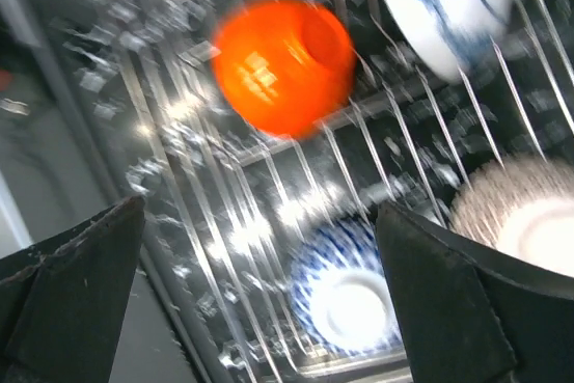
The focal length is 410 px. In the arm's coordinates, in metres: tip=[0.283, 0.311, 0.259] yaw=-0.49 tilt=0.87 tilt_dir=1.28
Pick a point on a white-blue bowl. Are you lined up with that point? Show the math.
White-blue bowl: pixel (338, 293)
Going straight down, the gripper lands at: (319, 168)
Error right in the image ≈ 0.023 m
Error up in the image ≈ -0.091 m
Image right, in the arm's axes = (cos(yaw), sin(yaw)) = (cos(-0.49), sin(-0.49)) = (0.882, -0.471)
Image up, in the arm's axes = (-sin(yaw), cos(yaw)) = (0.471, 0.882)
Move = error right * image right + error up * image up = 0.023 * (0.882, -0.471) + (-0.091) * (0.471, 0.882) = (-0.023, -0.091) m
Goal = tip + move = (0.283, 0.311) + (-0.023, -0.091) = (0.260, 0.220) m
Distance to move = sqrt((-0.023)^2 + (-0.091)^2) = 0.094 m
Lined up (within 0.02 m)? 0.094 >= 0.02, so no
